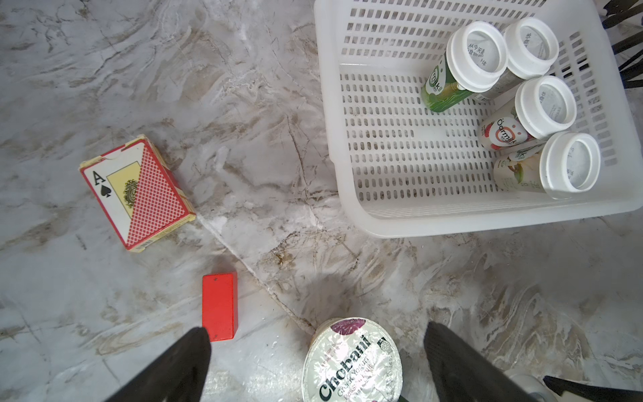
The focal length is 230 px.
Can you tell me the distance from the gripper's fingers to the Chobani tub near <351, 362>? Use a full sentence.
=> From the end effector fingertips to the Chobani tub near <351, 362> it is 14 centimeters.
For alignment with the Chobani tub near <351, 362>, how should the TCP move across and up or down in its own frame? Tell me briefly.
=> Move 3 centimeters right and 12 centimeters down.
